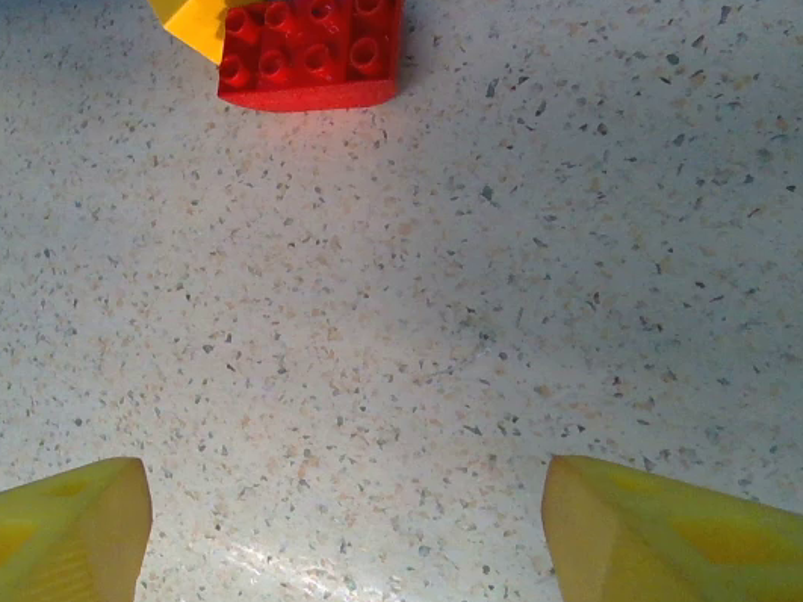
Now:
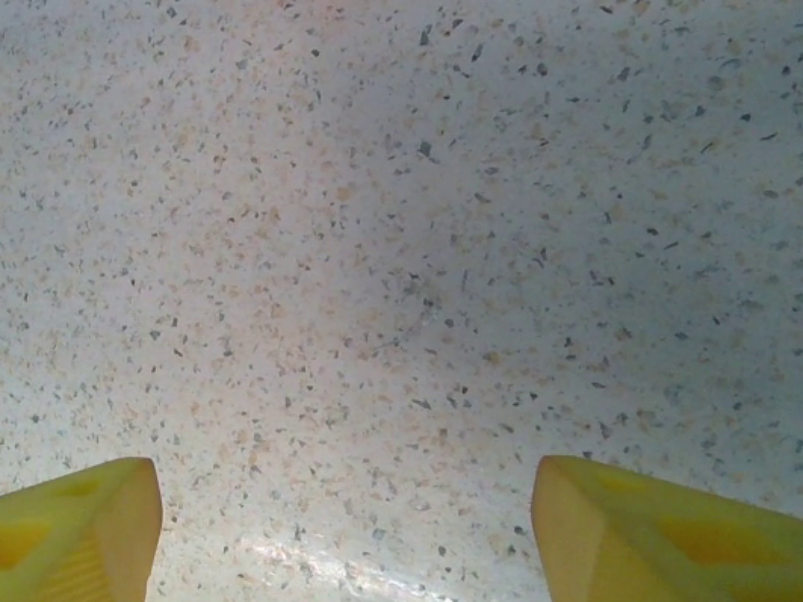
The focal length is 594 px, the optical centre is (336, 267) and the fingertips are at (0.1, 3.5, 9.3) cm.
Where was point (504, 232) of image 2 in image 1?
[559, 275]
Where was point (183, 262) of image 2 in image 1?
[241, 281]
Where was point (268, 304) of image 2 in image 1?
[325, 327]
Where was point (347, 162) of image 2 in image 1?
[410, 199]
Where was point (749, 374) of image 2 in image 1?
[785, 420]
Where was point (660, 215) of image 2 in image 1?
[707, 270]
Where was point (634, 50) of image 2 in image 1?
[689, 119]
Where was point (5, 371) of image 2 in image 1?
[49, 374]
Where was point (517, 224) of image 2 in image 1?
[573, 269]
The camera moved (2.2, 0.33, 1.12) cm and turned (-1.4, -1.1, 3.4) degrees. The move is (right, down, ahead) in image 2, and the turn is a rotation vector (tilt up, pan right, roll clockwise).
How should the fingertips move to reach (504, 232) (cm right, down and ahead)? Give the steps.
In image 1: (559, 275)
Lens distortion: small
With the camera's turn undone = (559, 275) rotated by (1.4, 1.1, -3.4) degrees = (572, 247)
Shift in x = 572 - 504 = 68 px
Pixels from centre = 572 - 336 = 236 px
Depth = (focal length × move right - pixels from centre × move ahead) / shift = (594 × 2.2 - 236 × 1.12) / 68 = (1306.8 - 264.32) / 68 = 1042.48 / 68 = 15.3 cm
Right of the camera = (x - centre x) × depth / focal length = (504 - 336) × 15.3 / 594 = 4.3 cm
Down from the camera = (y - centre y) × depth / focal length = (232 - 267) × 15.3 / 594 = -0.9 cm
From the fingertips = (right, down, depth) - fingertips = (4.3, -0.9, 15.3) - (0.1, 3.5, 9.3) = (4.2, -4.4, 6.0) cm
Between the fingers? no
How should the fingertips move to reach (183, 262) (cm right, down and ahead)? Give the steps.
In image 1: (241, 281)
Lens distortion: small
With the camera's turn undone = (241, 281) rotated by (1.4, 1.1, -3.4) degrees = (253, 272)
Shift in x = 253 - 183 = 70 px
Pixels from centre = 253 - 336 = -83 px
Depth = (focal length × move right - pixels from centre × move ahead) / shift = (594 × 2.2 - (-83) × 1.12) / 70 = (1306.8 - (-92.96)) / 70 = 1399.76 / 70 = 20.0 cm
Right of the camera = (x - centre x) × depth / focal length = (183 - 336) × 20.0 / 594 = -5.2 cm
Down from the camera = (y - centre y) × depth / focal length = (262 - 267) × 20.0 / 594 = -0.2 cm
From the fingertips = (right, down, depth) - fingertips = (-5.2, -0.2, 20.0) - (0.1, 3.5, 9.3) = (-5.3, -3.7, 10.7) cm
Between the fingers? no
